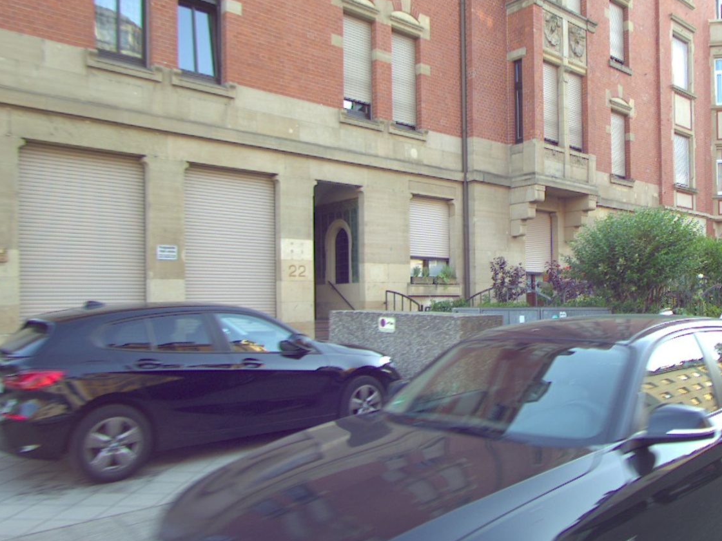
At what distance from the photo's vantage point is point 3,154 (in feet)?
32.3

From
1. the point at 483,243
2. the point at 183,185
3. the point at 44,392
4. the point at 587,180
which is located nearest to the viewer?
the point at 44,392

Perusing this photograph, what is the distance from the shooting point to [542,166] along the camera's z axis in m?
15.9

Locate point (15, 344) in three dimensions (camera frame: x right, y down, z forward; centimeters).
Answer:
(-289, 61, 565)

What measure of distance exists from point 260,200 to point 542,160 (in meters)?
7.41

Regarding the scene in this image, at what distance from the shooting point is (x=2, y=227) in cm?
980

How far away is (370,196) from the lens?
14006mm

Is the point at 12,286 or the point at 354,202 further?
the point at 354,202

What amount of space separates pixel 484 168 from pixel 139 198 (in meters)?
8.32

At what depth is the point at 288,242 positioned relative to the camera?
41.7ft

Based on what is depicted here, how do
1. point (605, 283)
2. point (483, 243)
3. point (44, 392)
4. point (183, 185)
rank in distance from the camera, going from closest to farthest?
point (44, 392) < point (605, 283) < point (183, 185) < point (483, 243)

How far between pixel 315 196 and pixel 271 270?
11.0 feet

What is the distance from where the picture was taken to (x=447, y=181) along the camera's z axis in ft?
50.6

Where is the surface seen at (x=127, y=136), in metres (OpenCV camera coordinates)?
(-3.80, -2.12, 10.96)

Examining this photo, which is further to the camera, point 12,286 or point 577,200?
point 577,200

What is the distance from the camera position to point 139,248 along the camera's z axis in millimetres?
11176

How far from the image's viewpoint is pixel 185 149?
454 inches

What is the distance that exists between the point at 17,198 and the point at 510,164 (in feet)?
36.6

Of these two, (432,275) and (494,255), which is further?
(494,255)

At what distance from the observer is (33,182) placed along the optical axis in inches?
404

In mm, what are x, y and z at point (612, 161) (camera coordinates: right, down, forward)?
(8082, -3369, 20043)

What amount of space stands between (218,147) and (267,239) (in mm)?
1906

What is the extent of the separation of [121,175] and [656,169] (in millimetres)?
18709
